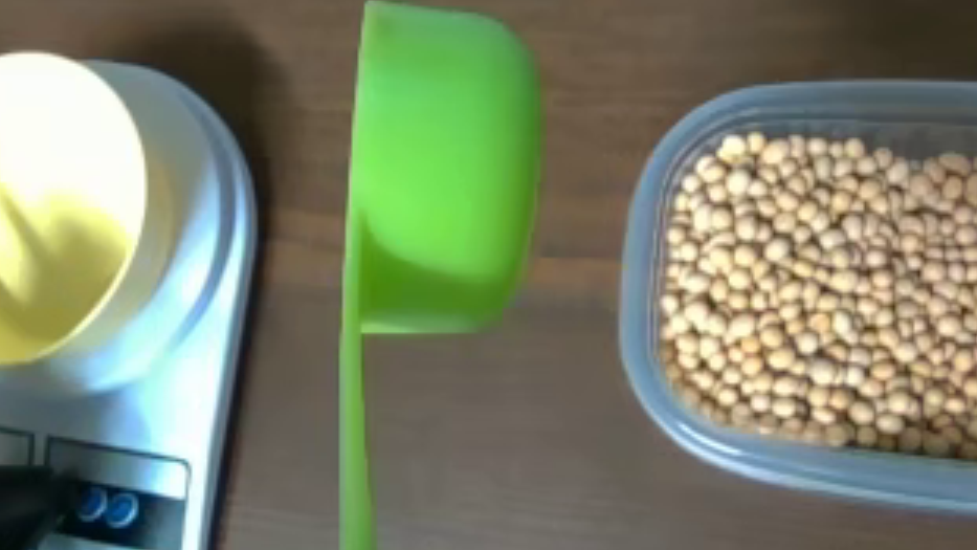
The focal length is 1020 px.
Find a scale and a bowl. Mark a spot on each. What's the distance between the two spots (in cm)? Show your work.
Scale: at (111, 413), depth ≈ 41.2 cm
Bowl: at (922, 117), depth ≈ 29.9 cm
Offset in the image plane ≈ 28.2 cm
Depth offset = 41.2 - 29.9 = 11.3 cm
Total distance = sqrt(offset in the image plane^2 + depth offset^2) = sqrt(28.2^2 + 11.3^2) = 30.4 cm
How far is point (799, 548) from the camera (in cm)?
34.7
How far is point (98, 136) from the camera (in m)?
0.39
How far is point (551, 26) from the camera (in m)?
0.41
